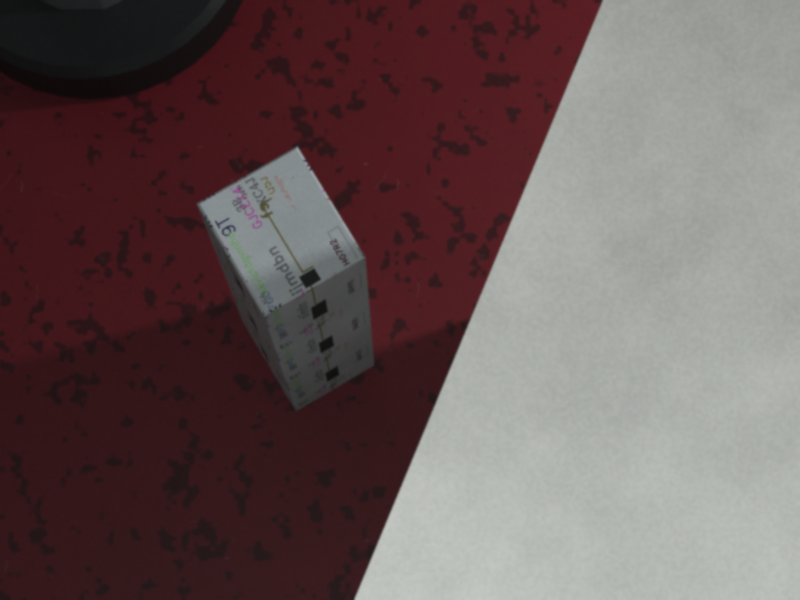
For the spot at x=577, y=89 versus the box at x=293, y=276, closer to the camera is the spot at x=577, y=89.
The 3D distance between the box at x=293, y=276 and the spot at x=187, y=179 comes to 22.0 centimeters.
The spot at x=377, y=181 lies at roughly 83.2 centimeters from the camera.
Weighing the spot at x=187, y=179 against the spot at x=312, y=347 for camera distance, the nearer is the spot at x=312, y=347.
From where the picture was taken, the spot at x=658, y=77 is about 35.8 centimeters away.
The z-distance from the camera to the spot at x=695, y=188 is 35.3 centimeters.
The spot at x=37, y=471 appears at a camera distance of 80.3 centimeters.
As the crow flies, the spot at x=37, y=471 to the spot at x=695, y=188 is 50.7 centimeters.
